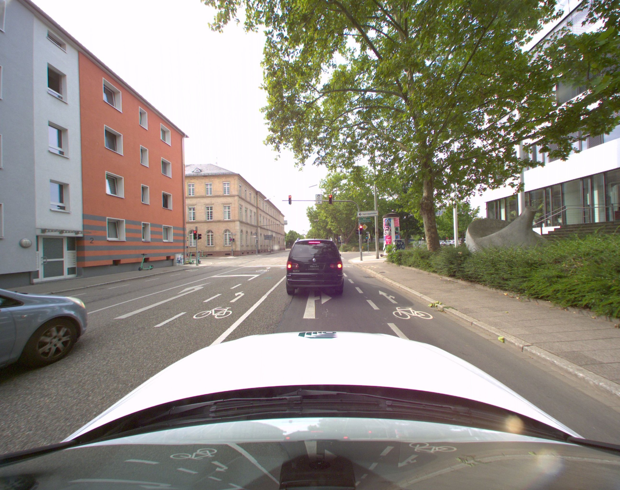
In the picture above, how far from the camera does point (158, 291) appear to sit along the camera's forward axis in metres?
8.29

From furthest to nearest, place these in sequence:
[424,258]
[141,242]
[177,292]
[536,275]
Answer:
[141,242], [424,258], [177,292], [536,275]

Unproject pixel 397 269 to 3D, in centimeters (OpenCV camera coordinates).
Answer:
(430, 134, 1203)

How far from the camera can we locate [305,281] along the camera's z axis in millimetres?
6445

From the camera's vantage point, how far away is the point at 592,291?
158 inches

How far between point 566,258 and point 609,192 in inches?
696

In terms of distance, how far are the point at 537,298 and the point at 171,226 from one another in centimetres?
2290

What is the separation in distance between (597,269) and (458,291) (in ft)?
9.16

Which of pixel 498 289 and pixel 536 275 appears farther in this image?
pixel 498 289

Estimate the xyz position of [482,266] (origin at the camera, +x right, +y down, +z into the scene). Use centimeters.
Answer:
(477, 64, 657)

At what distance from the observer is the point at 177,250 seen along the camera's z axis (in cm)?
2076

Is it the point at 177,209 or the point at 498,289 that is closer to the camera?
the point at 498,289

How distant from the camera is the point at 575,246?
482 cm

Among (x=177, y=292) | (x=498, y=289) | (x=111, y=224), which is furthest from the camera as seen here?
(x=111, y=224)

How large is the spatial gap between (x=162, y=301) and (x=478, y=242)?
398 inches

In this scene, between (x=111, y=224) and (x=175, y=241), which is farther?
(x=175, y=241)

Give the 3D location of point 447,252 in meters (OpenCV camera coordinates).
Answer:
(4.99, 0.33, 8.68)

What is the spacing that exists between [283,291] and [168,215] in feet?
56.1

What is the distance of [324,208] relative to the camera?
43162mm

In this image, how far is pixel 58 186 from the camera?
12.6 meters

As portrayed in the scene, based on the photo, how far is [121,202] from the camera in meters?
14.9

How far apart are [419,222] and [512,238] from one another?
724 cm

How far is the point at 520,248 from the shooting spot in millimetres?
6478
